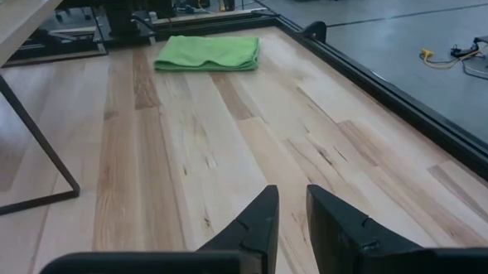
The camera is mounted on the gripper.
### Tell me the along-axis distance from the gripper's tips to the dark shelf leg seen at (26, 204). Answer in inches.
5.4 in

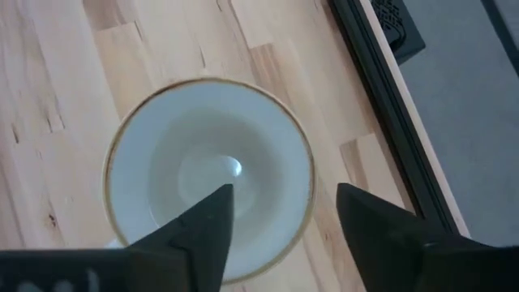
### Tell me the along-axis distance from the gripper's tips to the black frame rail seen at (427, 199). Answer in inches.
4.5 in

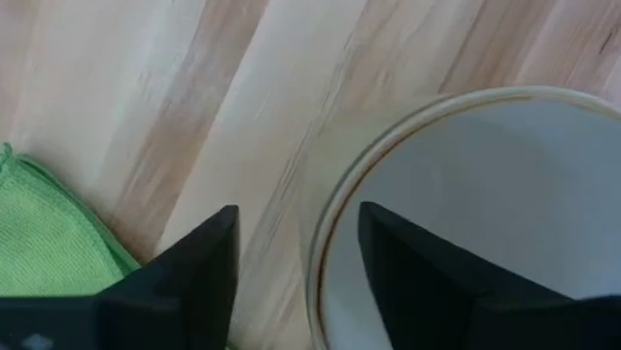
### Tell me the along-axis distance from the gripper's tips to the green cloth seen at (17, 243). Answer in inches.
2.7 in

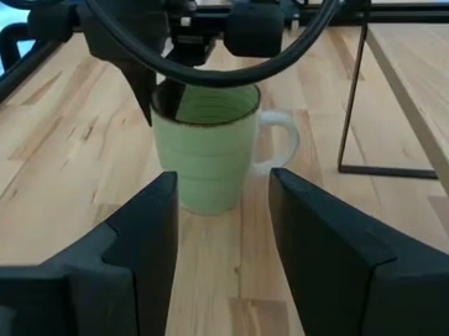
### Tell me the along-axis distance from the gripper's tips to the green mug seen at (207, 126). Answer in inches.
6.6 in

